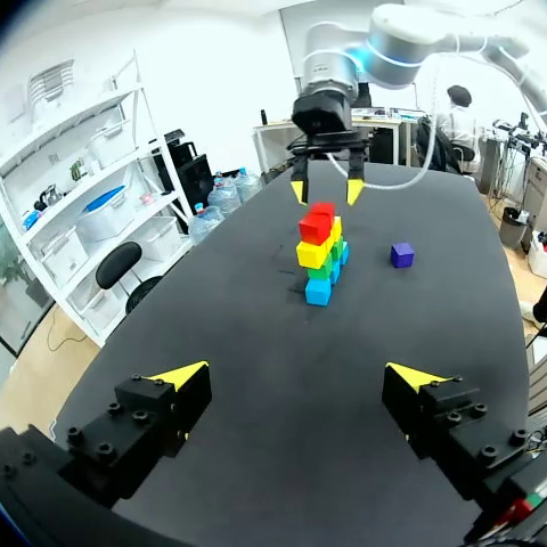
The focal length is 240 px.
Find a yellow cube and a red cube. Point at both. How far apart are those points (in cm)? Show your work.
Yellow cube: pixel (311, 255), depth ≈ 31.4 cm
Red cube: pixel (313, 227), depth ≈ 30.1 cm
Gap in the image plane ≈ 3.5 cm
Depth gap = 31.4 − 30.1 = 1.3 cm
Distance = √(gap in the image plane² + depth gap²) = √(3.5² + 1.3²) = 3.7 cm
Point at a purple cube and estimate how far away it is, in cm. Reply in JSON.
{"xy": [402, 251], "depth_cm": 37.2}
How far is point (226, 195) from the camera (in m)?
1.798
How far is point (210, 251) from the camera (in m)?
0.517
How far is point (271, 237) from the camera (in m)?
0.513
